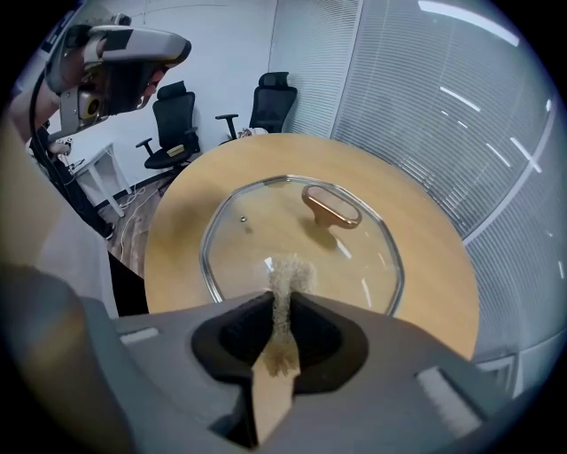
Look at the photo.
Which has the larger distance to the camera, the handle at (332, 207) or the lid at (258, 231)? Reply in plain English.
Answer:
That would be the lid.
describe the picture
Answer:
A wrist-camera view of a gripper with a bristled tool at its jaws, over a round wooden table with a glass lid, in an office with black chairs and window blinds.
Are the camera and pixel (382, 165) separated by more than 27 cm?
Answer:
Yes.
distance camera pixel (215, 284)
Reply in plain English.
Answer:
It's roughly 13.7 cm from the lens.
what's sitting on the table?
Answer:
A clear lid with a metal rim is on the round table.
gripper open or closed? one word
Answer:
Closed
